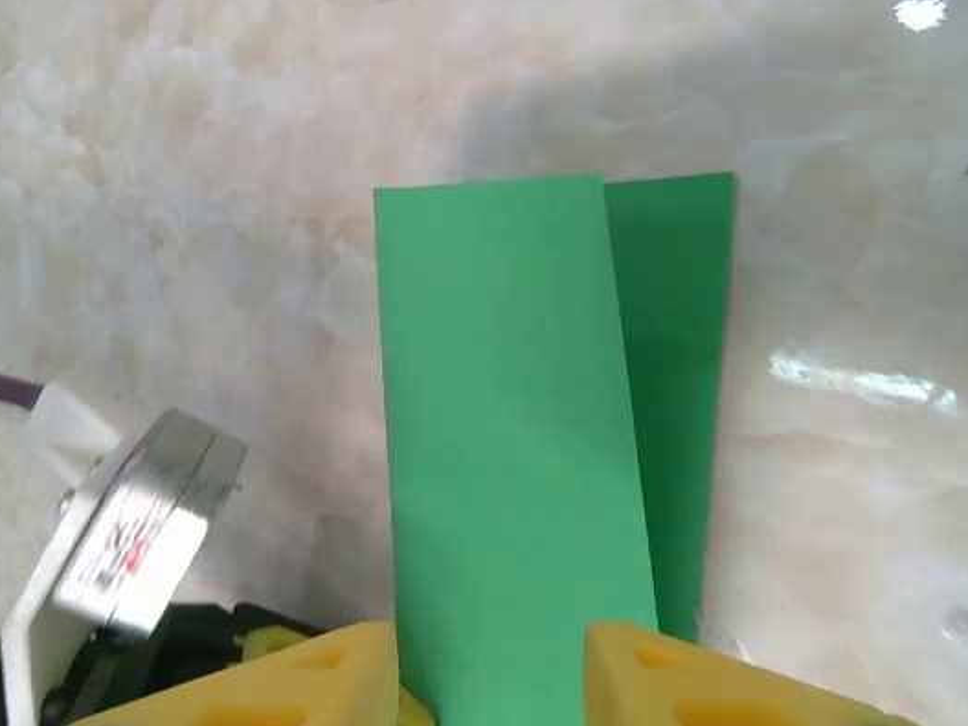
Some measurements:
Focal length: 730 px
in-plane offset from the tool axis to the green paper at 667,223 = 0.043 m right / 0.031 m up
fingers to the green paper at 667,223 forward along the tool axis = 0.104 m
